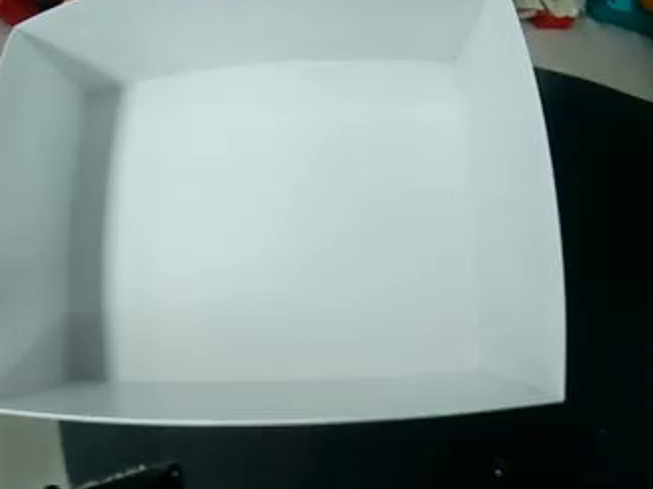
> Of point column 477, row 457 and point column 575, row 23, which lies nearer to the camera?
point column 477, row 457
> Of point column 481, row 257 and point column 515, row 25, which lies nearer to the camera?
point column 515, row 25
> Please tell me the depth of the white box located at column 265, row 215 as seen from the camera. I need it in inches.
13.9
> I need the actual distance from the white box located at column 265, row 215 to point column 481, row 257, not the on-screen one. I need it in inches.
7.1
